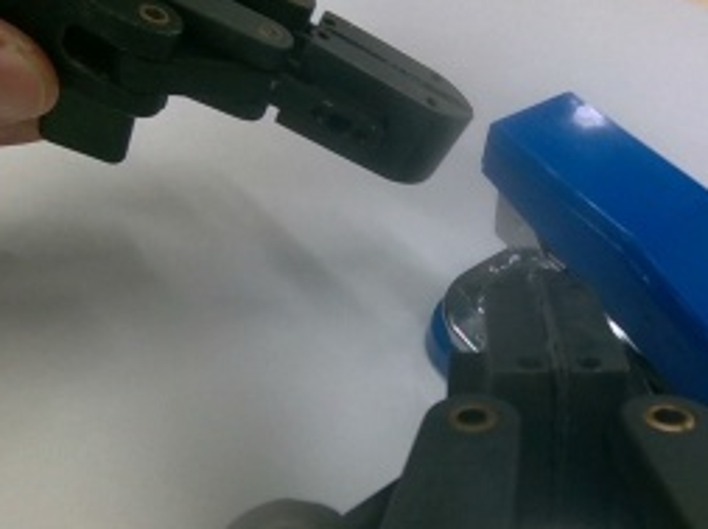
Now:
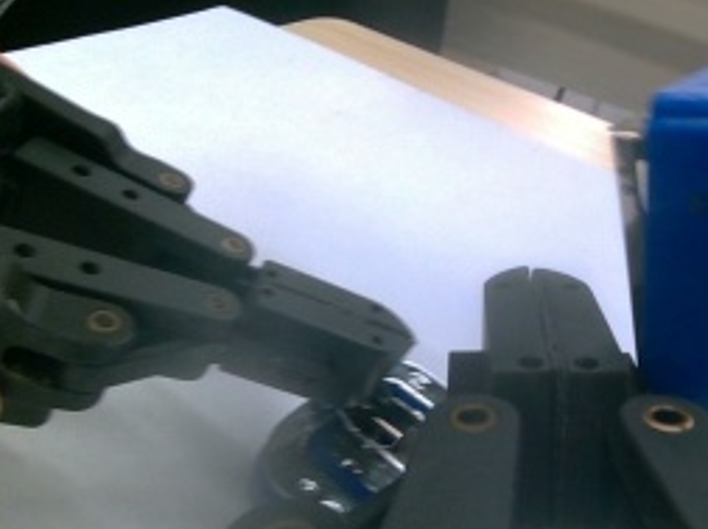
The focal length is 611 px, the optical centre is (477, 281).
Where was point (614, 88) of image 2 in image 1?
out of view
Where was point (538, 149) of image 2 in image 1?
out of view
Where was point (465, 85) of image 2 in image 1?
out of view
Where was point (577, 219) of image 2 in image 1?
out of view
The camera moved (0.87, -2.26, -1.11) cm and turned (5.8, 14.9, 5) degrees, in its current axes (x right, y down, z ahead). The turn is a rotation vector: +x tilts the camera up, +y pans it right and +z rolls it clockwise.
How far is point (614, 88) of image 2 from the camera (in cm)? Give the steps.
Match in image 1: out of view, so can't triangulate
Depth ≈ 139.5 cm
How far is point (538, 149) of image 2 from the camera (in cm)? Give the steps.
Match in image 1: out of view, so can't triangulate
Depth ≈ 32.5 cm
